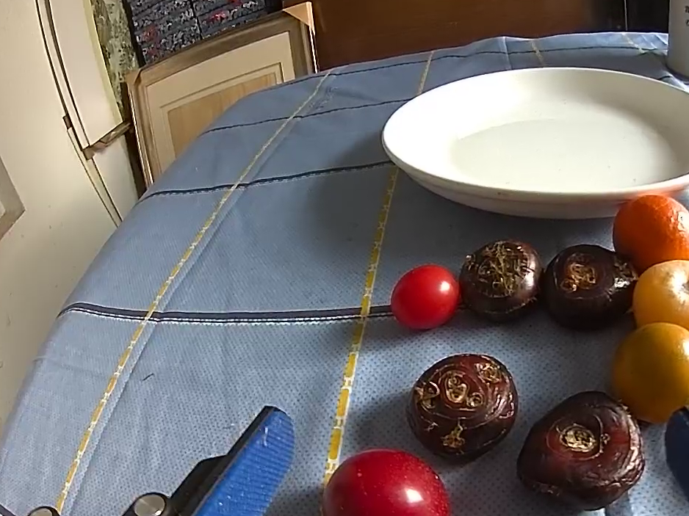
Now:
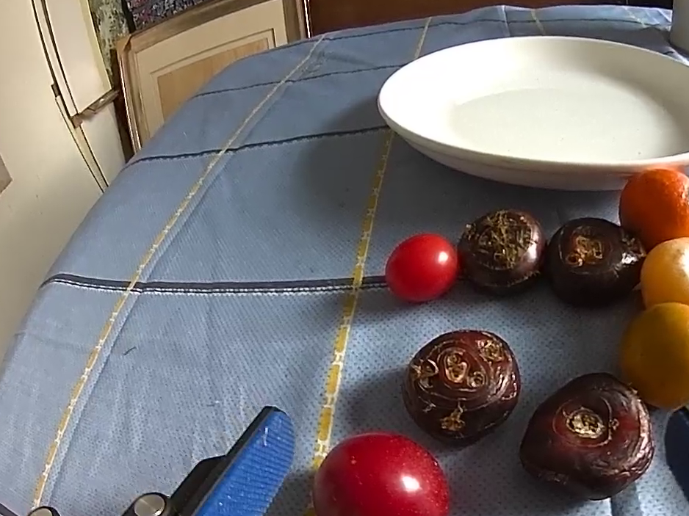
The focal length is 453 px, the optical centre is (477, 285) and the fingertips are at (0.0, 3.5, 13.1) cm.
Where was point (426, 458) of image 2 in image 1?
[427, 472]
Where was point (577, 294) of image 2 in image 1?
[572, 318]
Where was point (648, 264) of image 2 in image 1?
[639, 287]
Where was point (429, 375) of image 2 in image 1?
[431, 396]
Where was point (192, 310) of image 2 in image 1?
[208, 339]
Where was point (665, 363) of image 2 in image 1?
[654, 380]
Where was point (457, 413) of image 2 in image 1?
[457, 431]
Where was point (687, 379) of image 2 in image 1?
[676, 395]
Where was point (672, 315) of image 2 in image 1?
[660, 334]
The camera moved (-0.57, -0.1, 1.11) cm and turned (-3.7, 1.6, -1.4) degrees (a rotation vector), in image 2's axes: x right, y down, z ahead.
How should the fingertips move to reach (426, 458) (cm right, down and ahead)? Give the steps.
Same point in image 1: (427, 472)
Lens distortion: too large to triangulate
Depth by eye: about 12.3 cm
Right of the camera: about -1.5 cm
Down from the camera: about 5.0 cm
Offset = (right, down, depth) - fingertips = (-1.5, 5.0, 12.3) - (0.0, 3.5, 13.1) = (-1.5, 1.5, -0.8) cm
Would closing now pinch that exact spot? maybe
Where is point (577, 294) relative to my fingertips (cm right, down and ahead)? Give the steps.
Same point in image 1: (572, 318)
Lens distortion: small
Corrected for the turn = (572, 318) rotated by (3.7, -1.6, 1.4) degrees = (558, 291)
Shift in x = 558 - 577 = -19 px
Pixels from centre = 558 - 477 = 81 px
Depth = (focal length * move right - pixels from centre * move ahead) / shift = (453 * (-0.57) - 81 * 1.11) / (-19) = (-258.21 - 89.91) / (-19) = -348.12 / (-19) = 18.3 cm
Right of the camera = (x - centre x) * depth / focal length = (577 - 477) * 18.3 / 453 = 4.0 cm
Down from the camera = (y - centre y) * depth / focal length = (294 - 285) * 18.3 / 453 = 0.4 cm
Offset = (right, down, depth) - fingertips = (4.0, 0.4, 18.3) - (0.0, 3.5, 13.1) = (4.0, -3.1, 5.2) cm
Would closing now pinch that exact spot? no
